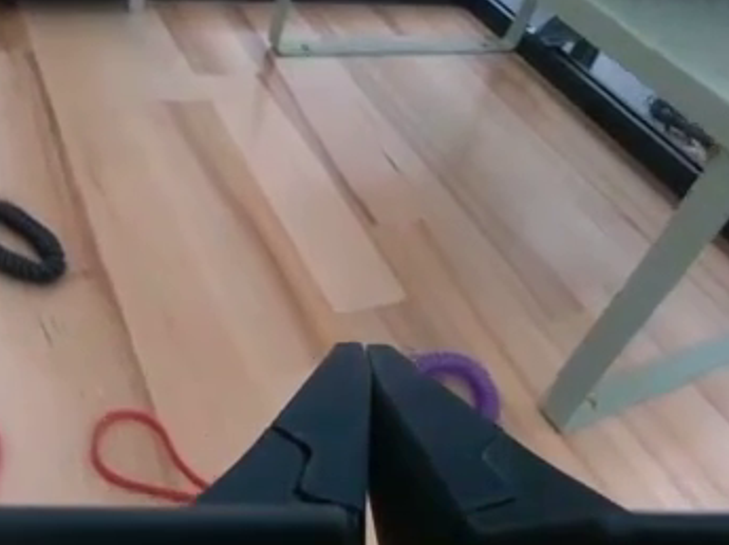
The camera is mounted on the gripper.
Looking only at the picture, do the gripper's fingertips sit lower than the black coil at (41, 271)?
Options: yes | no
yes
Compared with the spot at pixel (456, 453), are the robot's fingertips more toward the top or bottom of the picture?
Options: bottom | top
top
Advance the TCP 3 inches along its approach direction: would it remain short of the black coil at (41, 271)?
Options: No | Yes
Yes
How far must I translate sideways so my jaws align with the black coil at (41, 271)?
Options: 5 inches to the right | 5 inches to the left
5 inches to the left
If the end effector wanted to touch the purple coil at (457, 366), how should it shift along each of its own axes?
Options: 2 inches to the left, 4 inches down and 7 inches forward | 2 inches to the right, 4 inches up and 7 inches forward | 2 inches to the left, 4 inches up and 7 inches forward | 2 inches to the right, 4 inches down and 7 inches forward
2 inches to the right, 4 inches down and 7 inches forward
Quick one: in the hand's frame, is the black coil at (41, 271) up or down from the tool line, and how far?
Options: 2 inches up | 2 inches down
2 inches down
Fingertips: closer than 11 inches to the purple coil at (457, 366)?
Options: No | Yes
Yes
